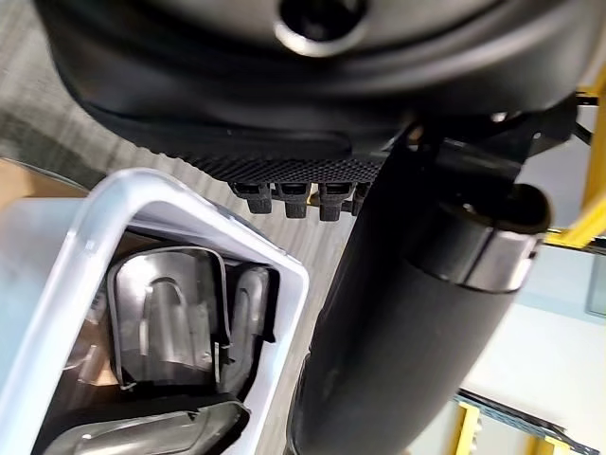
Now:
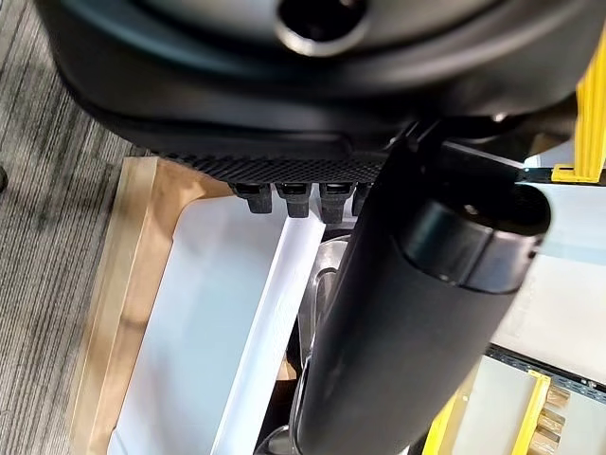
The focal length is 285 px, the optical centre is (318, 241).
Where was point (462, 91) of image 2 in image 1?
on the gripper
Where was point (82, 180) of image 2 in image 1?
out of view
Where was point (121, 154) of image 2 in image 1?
out of view
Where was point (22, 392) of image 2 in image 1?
out of view
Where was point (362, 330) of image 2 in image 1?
on the gripper
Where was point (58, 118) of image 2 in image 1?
out of view
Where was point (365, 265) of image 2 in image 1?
on the gripper
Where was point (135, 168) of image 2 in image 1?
out of view
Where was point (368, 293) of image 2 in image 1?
on the gripper
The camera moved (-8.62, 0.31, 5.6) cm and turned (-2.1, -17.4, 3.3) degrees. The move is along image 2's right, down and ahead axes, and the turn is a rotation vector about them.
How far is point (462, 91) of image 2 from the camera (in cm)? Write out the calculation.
In image 1: it moves with the camera, so can't triangulate
Estimated depth ≈ 4.4 cm
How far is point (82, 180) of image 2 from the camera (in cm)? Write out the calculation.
In image 1: out of view, so can't triangulate
Estimated depth ≈ 46.7 cm
